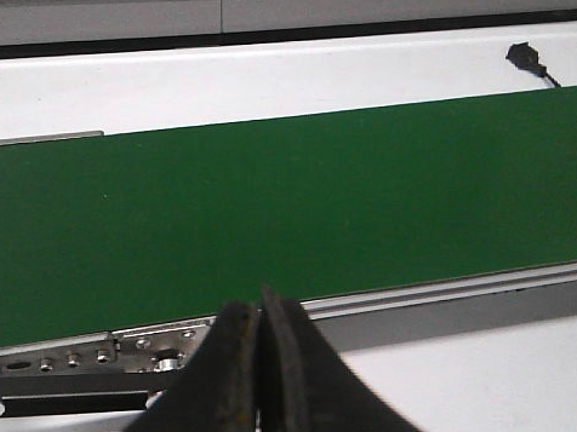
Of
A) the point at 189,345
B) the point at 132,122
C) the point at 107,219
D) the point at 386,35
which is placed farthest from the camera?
the point at 386,35

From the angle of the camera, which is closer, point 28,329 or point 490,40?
point 28,329

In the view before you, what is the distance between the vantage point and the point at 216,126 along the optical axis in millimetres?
410

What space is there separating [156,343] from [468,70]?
0.411 metres

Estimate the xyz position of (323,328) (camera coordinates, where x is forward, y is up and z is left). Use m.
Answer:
(0.379, -0.071, -0.022)

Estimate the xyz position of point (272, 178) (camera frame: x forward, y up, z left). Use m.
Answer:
(0.385, 0.024, 0.011)

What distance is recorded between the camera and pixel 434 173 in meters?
0.398

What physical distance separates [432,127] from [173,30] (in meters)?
0.275

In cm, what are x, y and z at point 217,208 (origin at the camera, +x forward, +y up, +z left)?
(36.6, 0.5, 4.4)

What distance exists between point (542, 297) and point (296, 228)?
188 millimetres

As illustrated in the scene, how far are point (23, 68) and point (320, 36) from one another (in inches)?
11.24

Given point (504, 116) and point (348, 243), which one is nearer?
point (348, 243)

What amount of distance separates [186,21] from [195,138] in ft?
0.662

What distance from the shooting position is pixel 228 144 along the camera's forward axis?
1.315 feet

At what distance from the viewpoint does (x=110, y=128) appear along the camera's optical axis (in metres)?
0.496

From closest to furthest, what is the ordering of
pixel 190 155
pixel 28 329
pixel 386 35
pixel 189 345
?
1. pixel 28 329
2. pixel 189 345
3. pixel 190 155
4. pixel 386 35

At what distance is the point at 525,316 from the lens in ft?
1.347

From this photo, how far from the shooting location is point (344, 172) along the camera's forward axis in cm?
39.3

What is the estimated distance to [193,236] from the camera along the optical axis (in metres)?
0.352

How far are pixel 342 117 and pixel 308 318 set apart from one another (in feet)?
1.087

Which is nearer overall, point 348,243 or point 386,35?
point 348,243

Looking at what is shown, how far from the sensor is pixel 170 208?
36.3 centimetres

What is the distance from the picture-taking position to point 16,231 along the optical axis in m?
0.343
